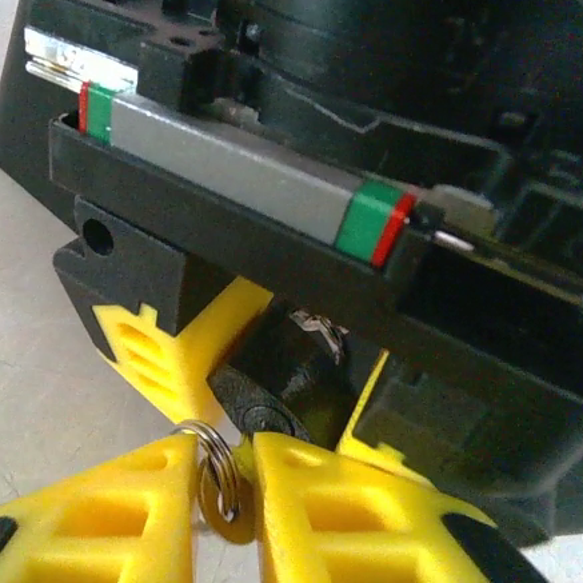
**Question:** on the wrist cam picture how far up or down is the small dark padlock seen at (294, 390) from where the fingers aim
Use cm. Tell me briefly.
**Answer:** 1.0 centimetres up.

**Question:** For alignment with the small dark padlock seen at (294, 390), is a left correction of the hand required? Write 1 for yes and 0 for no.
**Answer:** 0

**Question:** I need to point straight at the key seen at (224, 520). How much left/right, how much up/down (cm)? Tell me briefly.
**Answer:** You'd go 0.0 centimetres to the left and 0.6 centimetres down.

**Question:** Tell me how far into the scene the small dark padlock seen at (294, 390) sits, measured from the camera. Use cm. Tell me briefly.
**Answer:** Close to 9.4 centimetres.

